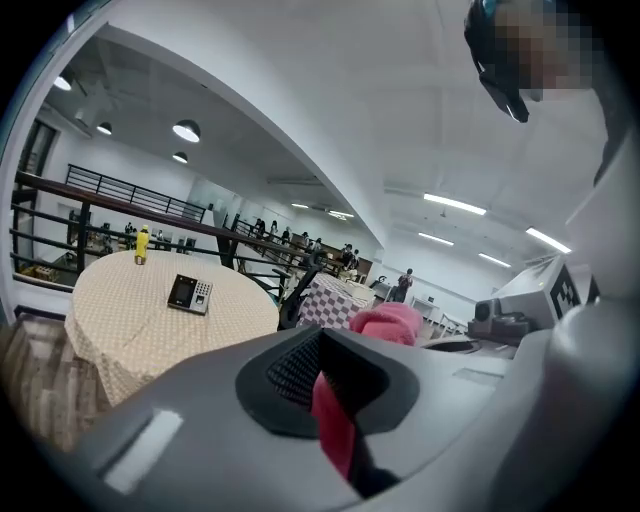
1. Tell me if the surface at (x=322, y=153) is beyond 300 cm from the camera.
No
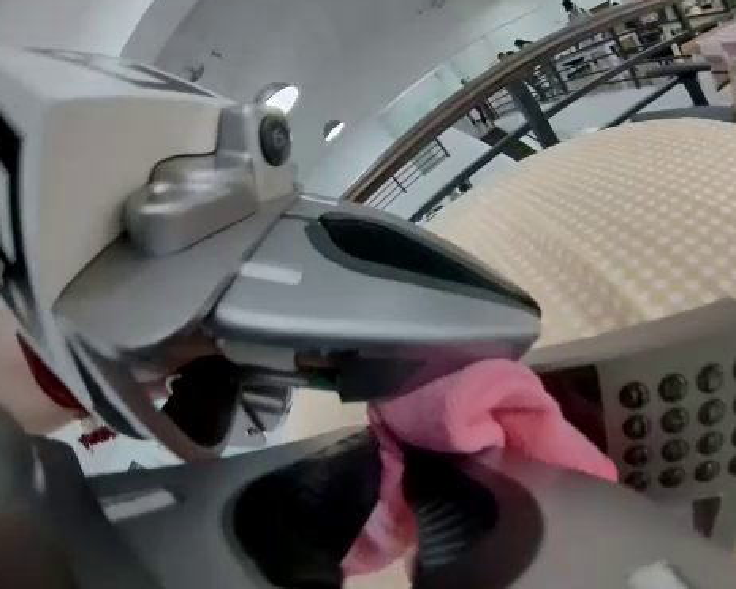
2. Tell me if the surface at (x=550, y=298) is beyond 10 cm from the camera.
Yes
